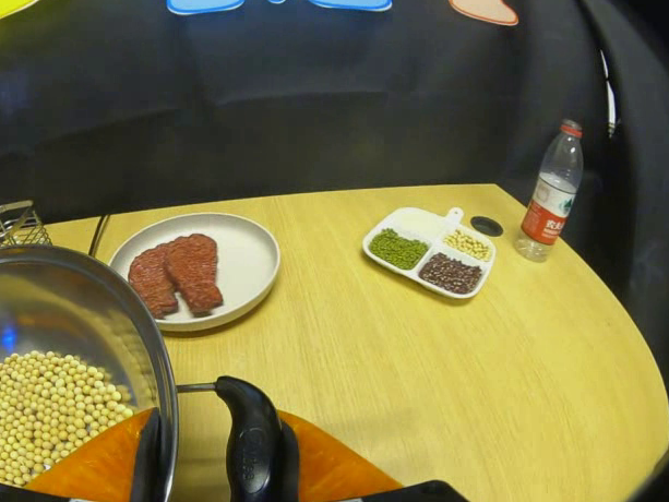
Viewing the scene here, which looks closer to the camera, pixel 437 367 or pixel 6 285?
pixel 6 285

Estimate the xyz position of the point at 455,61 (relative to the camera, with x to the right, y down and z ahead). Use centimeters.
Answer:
(25.9, -38.1, 53.5)

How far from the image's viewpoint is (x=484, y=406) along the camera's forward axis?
0.917ft

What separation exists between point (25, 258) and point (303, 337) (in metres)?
0.26

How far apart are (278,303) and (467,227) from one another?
34.3cm

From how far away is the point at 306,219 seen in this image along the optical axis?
1.714 feet

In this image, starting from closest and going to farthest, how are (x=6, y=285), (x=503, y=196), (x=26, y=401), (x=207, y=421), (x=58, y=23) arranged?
1. (x=26, y=401)
2. (x=6, y=285)
3. (x=207, y=421)
4. (x=58, y=23)
5. (x=503, y=196)

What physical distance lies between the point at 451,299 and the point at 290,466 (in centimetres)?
34.5

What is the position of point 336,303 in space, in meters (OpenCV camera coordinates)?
(0.004, 0.065, 0.381)

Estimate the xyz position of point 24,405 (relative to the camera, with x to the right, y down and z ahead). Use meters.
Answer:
(-0.178, 0.111, 0.130)

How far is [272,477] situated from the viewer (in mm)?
85

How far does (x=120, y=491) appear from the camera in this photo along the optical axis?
59 millimetres

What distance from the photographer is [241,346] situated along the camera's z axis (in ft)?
1.05

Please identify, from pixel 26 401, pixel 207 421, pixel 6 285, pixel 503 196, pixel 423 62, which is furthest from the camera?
pixel 503 196

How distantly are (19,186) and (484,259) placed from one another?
2.551 ft

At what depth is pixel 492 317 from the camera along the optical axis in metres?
0.38

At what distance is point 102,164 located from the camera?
478 millimetres

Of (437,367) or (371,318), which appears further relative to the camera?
(371,318)

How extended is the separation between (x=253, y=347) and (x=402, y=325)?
15.6 cm

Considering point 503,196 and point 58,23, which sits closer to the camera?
point 58,23

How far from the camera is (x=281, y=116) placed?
0.53m

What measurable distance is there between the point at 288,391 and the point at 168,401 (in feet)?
0.62

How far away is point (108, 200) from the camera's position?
522mm
